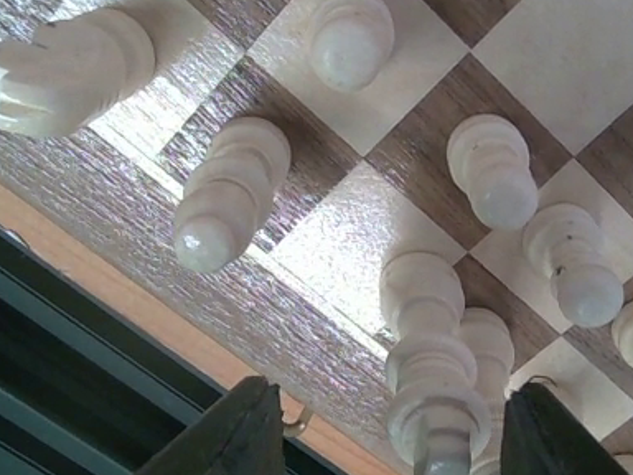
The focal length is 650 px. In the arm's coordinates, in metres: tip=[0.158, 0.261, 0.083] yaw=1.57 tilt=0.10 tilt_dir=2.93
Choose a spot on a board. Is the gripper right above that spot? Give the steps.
Board: at (589, 42)
Where the gripper would land: (398, 405)
Offset right in the image ≈ 0.037 m
Offset up in the image ≈ 0.049 m
Image right, in the arm's axes = (cos(yaw), sin(yaw)) = (cos(1.57), sin(1.57)) = (0.001, 1.000)
Image up, in the arm's axes = (-sin(yaw), cos(yaw)) = (-1.000, 0.001)
Move = offset right × image right + offset up × image up = 0.037 × (0.001, 1.000) + 0.049 × (-1.000, 0.001) = (-0.049, 0.037) m
New position = tip + move = (0.158, 0.261) + (-0.049, 0.037) = (0.109, 0.298) m
Distance to move = √((-0.049)² + 0.037²) = 0.061 m
Lined up (within 0.02 m)? 0.061 ≥ 0.02, so no
